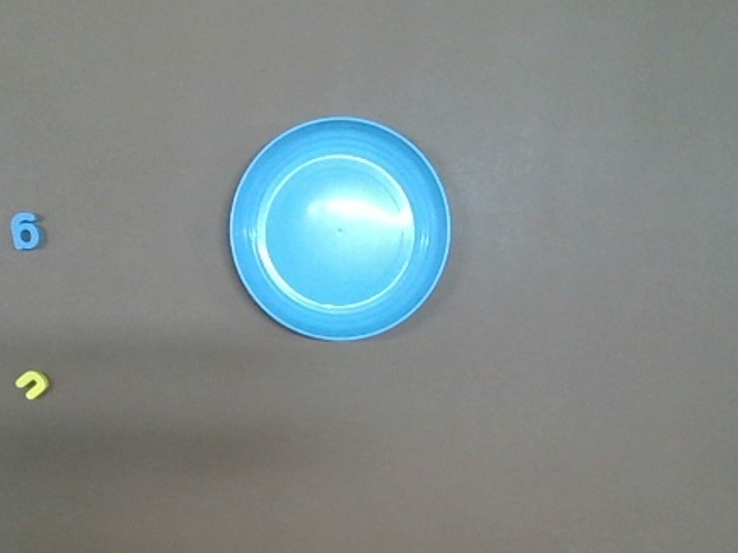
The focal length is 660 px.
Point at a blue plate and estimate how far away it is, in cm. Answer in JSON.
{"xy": [341, 224], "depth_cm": 60.0}
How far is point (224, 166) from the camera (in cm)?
59.7
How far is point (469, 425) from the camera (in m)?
0.641
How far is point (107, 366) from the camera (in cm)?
62.1
